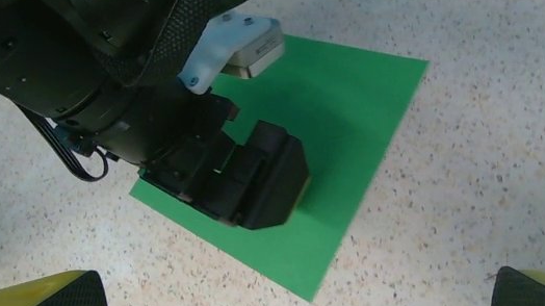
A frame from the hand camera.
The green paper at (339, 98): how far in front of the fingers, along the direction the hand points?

238 millimeters

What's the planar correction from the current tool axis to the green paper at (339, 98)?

34 millimeters to the right and 42 millimeters down

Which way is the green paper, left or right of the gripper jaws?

right

